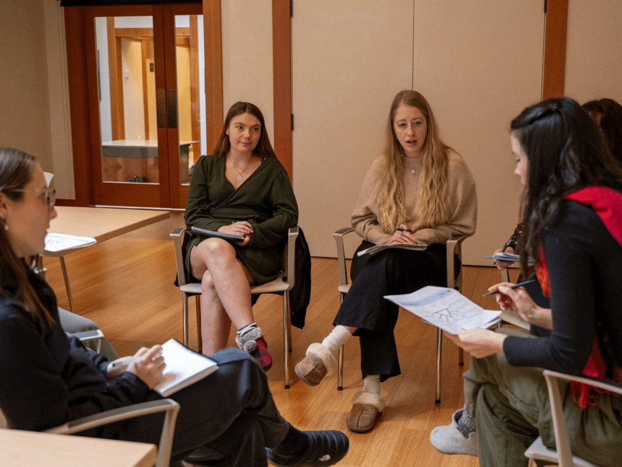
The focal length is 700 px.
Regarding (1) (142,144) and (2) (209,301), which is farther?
(1) (142,144)

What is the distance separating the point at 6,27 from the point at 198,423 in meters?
6.78

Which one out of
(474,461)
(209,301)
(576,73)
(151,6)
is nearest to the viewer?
(474,461)

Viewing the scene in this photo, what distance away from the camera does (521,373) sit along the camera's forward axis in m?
1.78

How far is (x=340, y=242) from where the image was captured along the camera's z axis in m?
3.07

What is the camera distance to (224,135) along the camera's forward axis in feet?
11.3

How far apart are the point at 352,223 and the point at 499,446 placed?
1.60 meters

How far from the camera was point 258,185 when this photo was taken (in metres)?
3.34

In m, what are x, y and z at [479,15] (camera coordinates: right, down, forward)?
(1.18, -1.53, 4.97)

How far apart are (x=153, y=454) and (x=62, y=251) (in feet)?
5.97

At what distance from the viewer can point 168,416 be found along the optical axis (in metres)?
1.46

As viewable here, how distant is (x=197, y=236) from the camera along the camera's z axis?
323 centimetres

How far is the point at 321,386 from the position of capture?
3.08 m

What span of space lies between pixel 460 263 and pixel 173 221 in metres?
4.55

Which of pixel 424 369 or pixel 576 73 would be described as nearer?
pixel 424 369

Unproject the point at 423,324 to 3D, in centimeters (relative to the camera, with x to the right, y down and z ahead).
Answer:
(63, 51, 399)

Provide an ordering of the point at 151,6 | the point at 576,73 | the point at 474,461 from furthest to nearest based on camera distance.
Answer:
the point at 151,6, the point at 576,73, the point at 474,461

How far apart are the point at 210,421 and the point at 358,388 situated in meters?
1.47

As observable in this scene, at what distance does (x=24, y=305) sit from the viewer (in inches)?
54.4

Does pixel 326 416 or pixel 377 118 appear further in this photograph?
pixel 377 118

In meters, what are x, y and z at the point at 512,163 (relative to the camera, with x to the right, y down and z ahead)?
(1.43, -0.49, 5.03)

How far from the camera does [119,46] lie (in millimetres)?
7649

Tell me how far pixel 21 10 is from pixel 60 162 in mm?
1677
